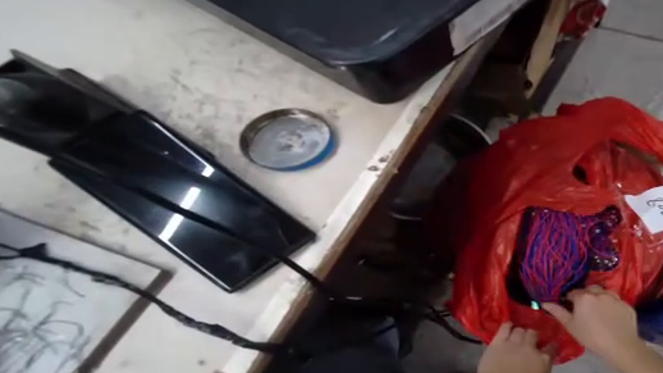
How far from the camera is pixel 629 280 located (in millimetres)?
401

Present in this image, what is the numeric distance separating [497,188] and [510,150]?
0.065 metres

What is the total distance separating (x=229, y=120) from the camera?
0.390 metres

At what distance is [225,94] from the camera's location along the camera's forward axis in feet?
1.340

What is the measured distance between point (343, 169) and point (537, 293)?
12.97 inches

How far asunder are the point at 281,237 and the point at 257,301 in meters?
0.059

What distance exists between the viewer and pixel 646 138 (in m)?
0.445

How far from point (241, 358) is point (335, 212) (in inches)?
5.46

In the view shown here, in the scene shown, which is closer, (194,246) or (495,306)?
(194,246)

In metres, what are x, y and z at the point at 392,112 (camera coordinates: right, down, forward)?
(0.049, -0.080, 0.348)

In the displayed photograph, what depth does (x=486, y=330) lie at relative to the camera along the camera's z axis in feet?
1.402

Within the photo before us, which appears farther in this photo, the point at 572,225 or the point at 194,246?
the point at 572,225

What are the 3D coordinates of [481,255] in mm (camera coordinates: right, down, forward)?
(166, 104, 449)

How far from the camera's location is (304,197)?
33.5 centimetres

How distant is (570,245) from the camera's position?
0.441 metres

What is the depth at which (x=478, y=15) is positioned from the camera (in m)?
0.314

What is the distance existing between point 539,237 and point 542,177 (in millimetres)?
102

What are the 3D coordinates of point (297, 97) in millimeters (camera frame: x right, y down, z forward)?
(-22, -93, 380)

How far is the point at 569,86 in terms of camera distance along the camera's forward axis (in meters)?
1.039

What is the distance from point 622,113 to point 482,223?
0.266 metres
